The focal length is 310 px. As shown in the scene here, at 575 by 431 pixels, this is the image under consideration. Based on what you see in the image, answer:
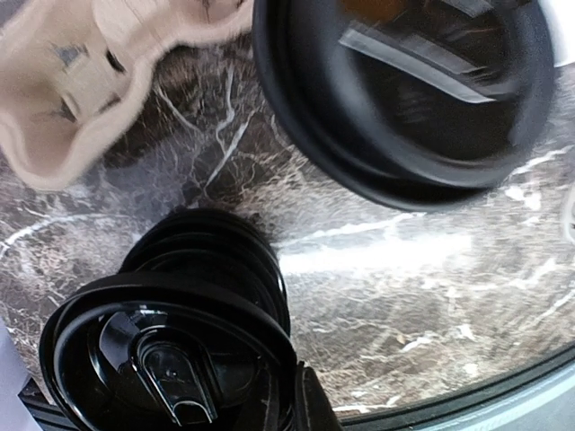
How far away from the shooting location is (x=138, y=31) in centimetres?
11.4

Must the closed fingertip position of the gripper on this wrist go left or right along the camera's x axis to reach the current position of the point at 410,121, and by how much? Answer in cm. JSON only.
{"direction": "right", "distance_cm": 2.3}

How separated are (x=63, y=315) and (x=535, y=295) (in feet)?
1.130

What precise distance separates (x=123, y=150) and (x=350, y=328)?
196 mm

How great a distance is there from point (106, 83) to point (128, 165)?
0.054 m

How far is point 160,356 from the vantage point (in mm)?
90

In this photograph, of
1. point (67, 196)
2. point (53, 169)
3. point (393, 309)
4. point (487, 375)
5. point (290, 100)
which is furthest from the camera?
point (487, 375)

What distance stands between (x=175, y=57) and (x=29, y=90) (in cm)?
9.7

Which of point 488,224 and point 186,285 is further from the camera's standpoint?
point 488,224

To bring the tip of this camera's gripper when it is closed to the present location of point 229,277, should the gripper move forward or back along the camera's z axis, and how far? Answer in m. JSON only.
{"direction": "forward", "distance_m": 0.039}

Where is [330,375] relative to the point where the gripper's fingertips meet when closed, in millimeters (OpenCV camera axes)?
(38, 75, 133)

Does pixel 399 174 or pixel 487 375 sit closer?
pixel 399 174

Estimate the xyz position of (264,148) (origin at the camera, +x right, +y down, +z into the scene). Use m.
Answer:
(-0.009, -0.039, 0.174)

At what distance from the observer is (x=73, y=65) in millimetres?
148

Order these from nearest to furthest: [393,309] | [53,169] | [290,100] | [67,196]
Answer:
[290,100]
[53,169]
[67,196]
[393,309]

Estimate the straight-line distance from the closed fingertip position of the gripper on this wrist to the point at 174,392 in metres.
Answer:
0.042

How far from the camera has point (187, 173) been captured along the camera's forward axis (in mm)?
176

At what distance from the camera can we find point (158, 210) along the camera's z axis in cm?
18.1

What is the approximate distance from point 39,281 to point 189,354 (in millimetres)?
194

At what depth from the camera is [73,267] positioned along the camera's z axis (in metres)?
0.190

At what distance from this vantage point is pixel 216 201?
0.595 ft

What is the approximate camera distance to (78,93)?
0.508 ft

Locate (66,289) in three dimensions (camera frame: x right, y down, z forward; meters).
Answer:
(-0.166, 0.056, 0.195)

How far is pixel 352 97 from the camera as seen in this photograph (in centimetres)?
5.3

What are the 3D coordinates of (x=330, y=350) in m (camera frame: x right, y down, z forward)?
(0.038, 0.101, 0.217)

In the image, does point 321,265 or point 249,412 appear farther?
point 321,265

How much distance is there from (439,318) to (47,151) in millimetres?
295
